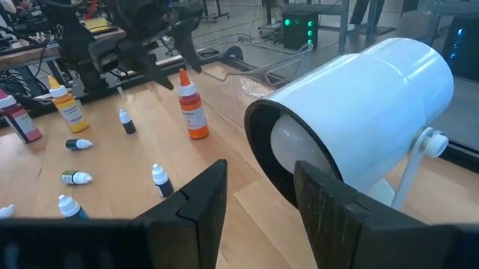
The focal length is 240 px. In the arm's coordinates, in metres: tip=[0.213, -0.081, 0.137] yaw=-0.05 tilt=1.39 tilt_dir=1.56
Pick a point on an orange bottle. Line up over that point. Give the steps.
Orange bottle: at (190, 99)
Where the gripper would land: below the image
Gap right in the image: about -0.099 m
Gap up in the image: about 0.268 m
Image right, in the arm's axes = (cos(yaw), sin(yaw)) = (cos(-0.05), sin(-0.05)) = (0.999, -0.050)
Image up, in the arm's axes = (-sin(yaw), cos(yaw)) = (0.050, 0.999)
Move = gap right * image right + gap up * image up = -0.099 * (0.999, -0.050) + 0.268 * (0.050, 0.999) = (-0.086, 0.273) m
New position = tip + move = (0.213, -0.081) + (-0.086, 0.273) = (0.127, 0.192) m
Distance to move = sqrt((-0.086)^2 + 0.273^2) = 0.286 m
Already lined up (within 0.02 m)? 0.286 >= 0.02, so no
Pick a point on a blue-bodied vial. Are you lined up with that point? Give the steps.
Blue-bodied vial: at (72, 210)
Where the gripper would land: below the image
Gap right in the image: about -0.221 m
Gap up in the image: about 0.104 m
Image right, in the arm's axes = (cos(yaw), sin(yaw)) = (cos(-0.05), sin(-0.05)) = (0.999, -0.050)
Image up, in the arm's axes = (-sin(yaw), cos(yaw)) = (0.050, 0.999)
Move = gap right * image right + gap up * image up = -0.221 * (0.999, -0.050) + 0.104 * (0.050, 0.999) = (-0.216, 0.115) m
New position = tip + move = (0.213, -0.081) + (-0.216, 0.115) = (-0.003, 0.034) m
Distance to move = sqrt((-0.216)^2 + 0.115^2) = 0.245 m
Lined up (within 0.02 m)? 0.245 >= 0.02, so no
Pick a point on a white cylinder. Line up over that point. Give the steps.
White cylinder: at (367, 100)
Where the gripper would land: below the image
Gap right in the image: about 0.075 m
Gap up in the image: about 0.064 m
Image right, in the arm's axes = (cos(yaw), sin(yaw)) = (cos(-0.05), sin(-0.05)) = (0.999, -0.050)
Image up, in the arm's axes = (-sin(yaw), cos(yaw)) = (0.050, 0.999)
Move = gap right * image right + gap up * image up = 0.075 * (0.999, -0.050) + 0.064 * (0.050, 0.999) = (0.078, 0.060) m
New position = tip + move = (0.213, -0.081) + (0.078, 0.060) = (0.291, -0.021) m
Distance to move = sqrt(0.078^2 + 0.060^2) = 0.098 m
Already lined up (within 0.02 m)? 0.098 >= 0.02, so no
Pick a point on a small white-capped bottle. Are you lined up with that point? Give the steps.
Small white-capped bottle: at (77, 178)
Where the gripper would land: below the image
Gap right in the image: about -0.268 m
Gap up in the image: about 0.179 m
Image right, in the arm's axes = (cos(yaw), sin(yaw)) = (cos(-0.05), sin(-0.05)) = (0.999, -0.050)
Image up, in the arm's axes = (-sin(yaw), cos(yaw)) = (0.050, 0.999)
Move = gap right * image right + gap up * image up = -0.268 * (0.999, -0.050) + 0.179 * (0.050, 0.999) = (-0.259, 0.192) m
New position = tip + move = (0.213, -0.081) + (-0.259, 0.192) = (-0.046, 0.111) m
Distance to move = sqrt((-0.259)^2 + 0.192^2) = 0.322 m
Lined up (within 0.02 m)? 0.322 >= 0.02, so no
